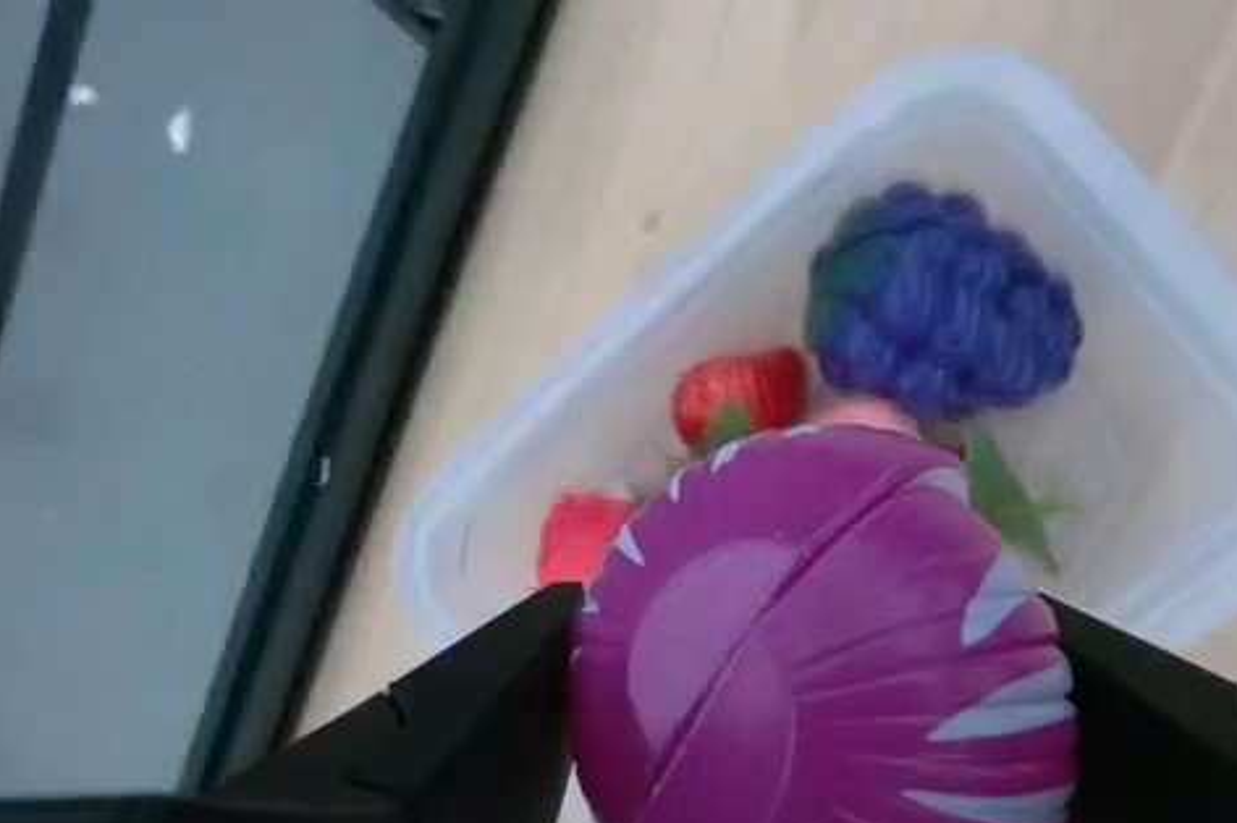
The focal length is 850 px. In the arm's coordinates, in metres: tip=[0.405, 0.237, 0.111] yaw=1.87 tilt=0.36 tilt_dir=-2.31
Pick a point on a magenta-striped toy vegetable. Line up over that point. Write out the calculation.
Magenta-striped toy vegetable: at (818, 688)
Spot straight below the gripper: (792, 627)
Error right in the image ≈ 0.006 m
Error up in the image ≈ 0.002 m
Image right, in the arm's axes = (cos(yaw), sin(yaw)) = (cos(1.87), sin(1.87)) = (-0.295, 0.956)
Image up, in the arm's axes = (-sin(yaw), cos(yaw)) = (-0.956, -0.295)
Move = error right × image right + error up × image up = 0.006 × (-0.295, 0.956) + 0.002 × (-0.956, -0.295) = (-0.004, 0.005) m
Goal = tip + move = (0.405, 0.237) + (-0.004, 0.005) = (0.401, 0.242) m
Distance to move = √((-0.004)² + 0.005²) = 0.006 m
Lined up before the move (within 0.02 m)? 0.006 < 0.02, so yes
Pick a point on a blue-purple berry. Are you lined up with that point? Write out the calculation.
Blue-purple berry: at (944, 297)
Spot straight below the gripper: (792, 627)
Error right in the image ≈ 0.023 m
Error up in the image ≈ 0.053 m
Image right, in the arm's axes = (cos(yaw), sin(yaw)) = (cos(1.87), sin(1.87)) = (-0.295, 0.956)
Image up, in the arm's axes = (-sin(yaw), cos(yaw)) = (-0.956, -0.295)
Move = error right × image right + error up × image up = 0.023 × (-0.295, 0.956) + 0.053 × (-0.956, -0.295) = (-0.057, 0.006) m
Goal = tip + move = (0.405, 0.237) + (-0.057, 0.006) = (0.348, 0.243) m
Distance to move = √((-0.057)² + 0.006²) = 0.057 m
Lined up (within 0.02 m)? 0.057 ≥ 0.02, so no
